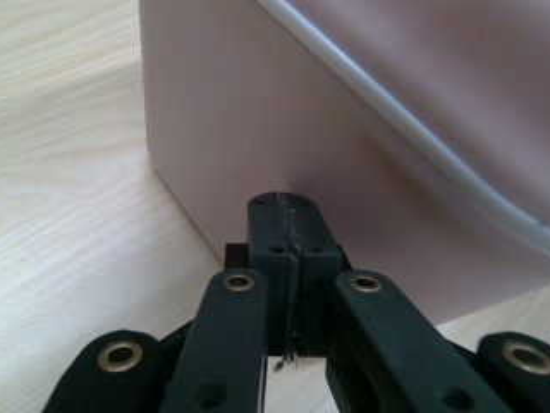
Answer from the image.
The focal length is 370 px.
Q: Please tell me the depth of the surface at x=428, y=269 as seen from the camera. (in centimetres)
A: Maybe 8.4 centimetres.
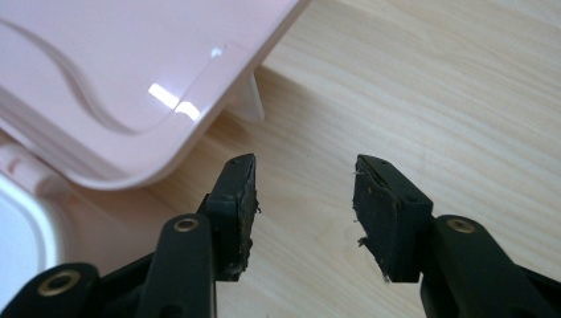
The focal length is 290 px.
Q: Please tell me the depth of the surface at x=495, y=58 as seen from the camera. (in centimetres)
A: Maybe 22.2 centimetres.
